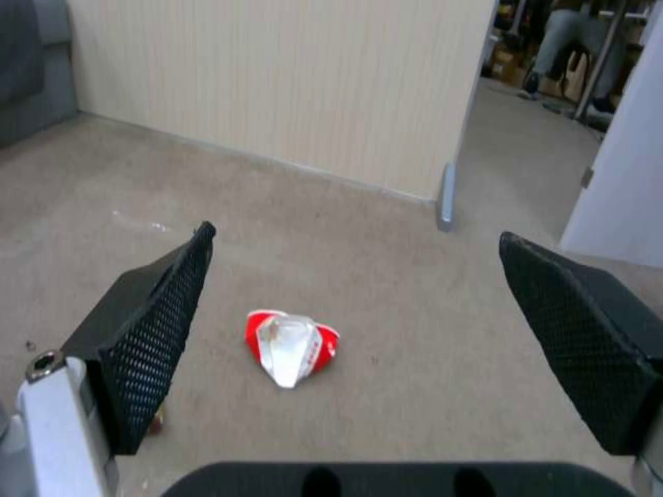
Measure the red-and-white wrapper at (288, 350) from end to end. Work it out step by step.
Real size ≈ 14.0 cm
Endpoints: (247, 342), (330, 359)
Size in pixels = √((330 - 247)² + (359 - 342)²) = 85 px
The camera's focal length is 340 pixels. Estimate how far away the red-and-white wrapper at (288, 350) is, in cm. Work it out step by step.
Distance from the camera = focal length · real size / size in pixels = 340 · 14.0 / 85 = 56.0 cm
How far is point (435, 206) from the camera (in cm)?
111.6
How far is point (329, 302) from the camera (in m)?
0.700
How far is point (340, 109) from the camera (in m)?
1.053
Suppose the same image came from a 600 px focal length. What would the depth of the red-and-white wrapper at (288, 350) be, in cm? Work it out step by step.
Distance from the camera = focal length · real size / size in pixels = 600 · 14.0 / 85 = 98.8 cm
